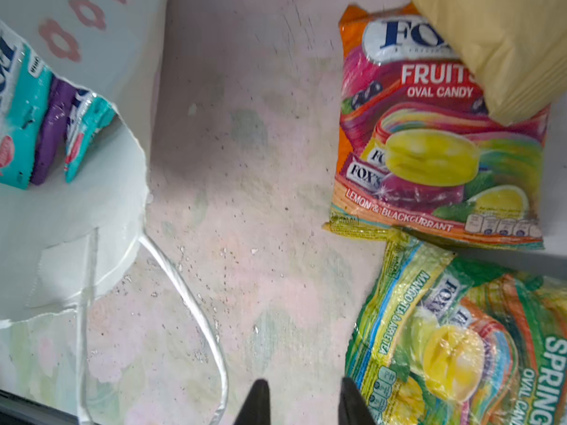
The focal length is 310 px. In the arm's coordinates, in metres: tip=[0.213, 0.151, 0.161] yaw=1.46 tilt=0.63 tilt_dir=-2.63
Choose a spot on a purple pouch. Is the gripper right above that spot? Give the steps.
Purple pouch: pixel (54, 127)
Where the gripper would land: (370, 300)
Error right in the image ≈ -0.230 m
Error up in the image ≈ 0.119 m
Image right, in the arm's axes = (cos(yaw), sin(yaw)) = (cos(1.46), sin(1.46)) = (0.111, 0.994)
Image up, in the arm's axes = (-sin(yaw), cos(yaw)) = (-0.994, 0.111)
Move = error right · image right + error up · image up = -0.230 · (0.111, 0.994) + 0.119 · (-0.994, 0.111) = (-0.144, -0.215) m
Target = tip + move = (0.213, 0.151) + (-0.144, -0.215) = (0.069, -0.064) m
Distance to move = √((-0.144)² + (-0.215)²) = 0.259 m
Lined up (within 0.02 m)? 0.259 ≥ 0.02, so no
